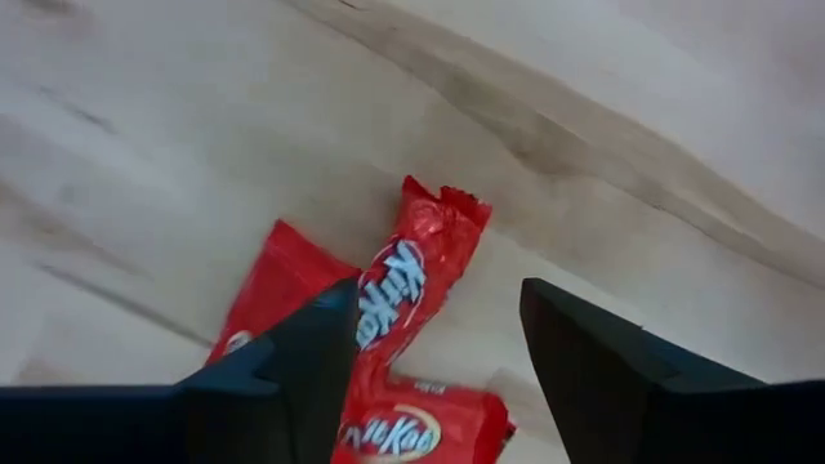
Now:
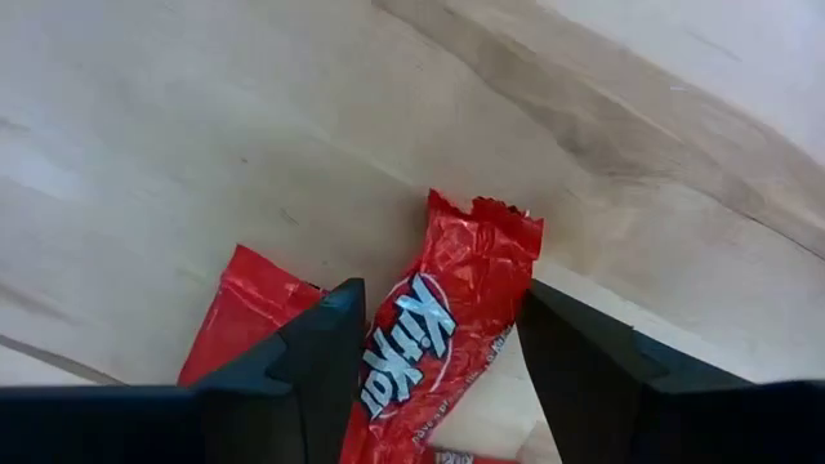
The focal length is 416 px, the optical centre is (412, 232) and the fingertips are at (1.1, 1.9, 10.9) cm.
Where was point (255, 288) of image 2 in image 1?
[287, 249]
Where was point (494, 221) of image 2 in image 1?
[455, 204]
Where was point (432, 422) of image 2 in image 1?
[400, 350]
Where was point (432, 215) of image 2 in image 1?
[411, 199]
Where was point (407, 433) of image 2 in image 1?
[383, 360]
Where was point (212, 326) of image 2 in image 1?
[254, 279]
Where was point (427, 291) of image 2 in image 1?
[409, 254]
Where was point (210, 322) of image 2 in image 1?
[253, 277]
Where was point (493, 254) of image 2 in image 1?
[454, 228]
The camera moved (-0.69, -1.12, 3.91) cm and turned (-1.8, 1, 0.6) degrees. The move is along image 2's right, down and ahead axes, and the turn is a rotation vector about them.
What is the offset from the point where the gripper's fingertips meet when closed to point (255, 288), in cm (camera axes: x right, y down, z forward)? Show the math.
Match in image 1: (287, 249)
Lens distortion: small
With the camera's turn undone = (287, 249) rotated by (1.8, -1, -0.6) degrees = (279, 237)
Shift in y = 237 - 288 = -51 px
Pixels from centre = 237 - 232 = 5 px
Depth = (focal length * move down - pixels from centre * move ahead) / shift = (416 * (-1.12) - 5 * 3.91) / (-51) = (-465.92 - 19.55) / (-51) = -485.47 / (-51) = 9.5 cm
Right of the camera = (x - centre x) * depth / focal length = (255 - 412) * 9.5 / 416 = -3.6 cm
Down from the camera = (y - centre y) * depth / focal length = (288 - 232) * 9.5 / 416 = 1.3 cm
From the fingertips = (right, down, depth) - fingertips = (-3.6, 1.3, 9.5) - (1.1, 1.9, 10.9) = (-4.7, -0.6, -1.4) cm
Between the fingers? maybe
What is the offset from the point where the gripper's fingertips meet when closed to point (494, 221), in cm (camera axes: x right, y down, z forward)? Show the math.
Match in image 1: (455, 204)
Lens distortion: small
With the camera's turn undone = (455, 204) rotated by (1.8, -1, -0.6) degrees = (447, 190)
Shift in x = 447 - 494 = -47 px
Pixels from centre = 447 - 412 = 35 px
Depth = (focal length * move right - pixels from centre * move ahead) / shift = (416 * (-0.69) - 35 * 3.91) / (-47) = (-287.04 - 136.85) / (-47) = -423.89 / (-47) = 9.0 cm
Right of the camera = (x - centre x) * depth / focal length = (494 - 412) * 9.0 / 416 = 1.8 cm
Down from the camera = (y - centre y) * depth / focal length = (221 - 232) * 9.0 / 416 = -0.2 cm
From the fingertips = (right, down, depth) - fingertips = (1.8, -0.2, 9.0) - (1.1, 1.9, 10.9) = (0.7, -2.1, -1.9) cm
Between the fingers? no
